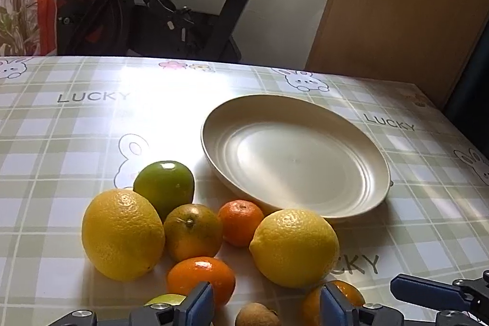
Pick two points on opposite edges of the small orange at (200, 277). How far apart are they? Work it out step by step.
Actual span ~ 4.1 cm
Opposite edges: (170, 269), (234, 287)
Apparent span = sqrt((234 - 170)**2 + (287 - 269)**2) = 66 px
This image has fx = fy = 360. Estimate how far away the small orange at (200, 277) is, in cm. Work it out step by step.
Distance from the camera = focal length * actual span / apparent span = 360 * 4.1 / 66 = 22.4 cm
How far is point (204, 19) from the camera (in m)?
1.00
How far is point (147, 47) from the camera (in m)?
1.10
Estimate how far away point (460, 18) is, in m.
0.55
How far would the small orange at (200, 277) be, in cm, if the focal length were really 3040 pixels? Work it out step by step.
Distance from the camera = focal length * actual span / apparent span = 3040 * 4.1 / 66 = 188.8 cm
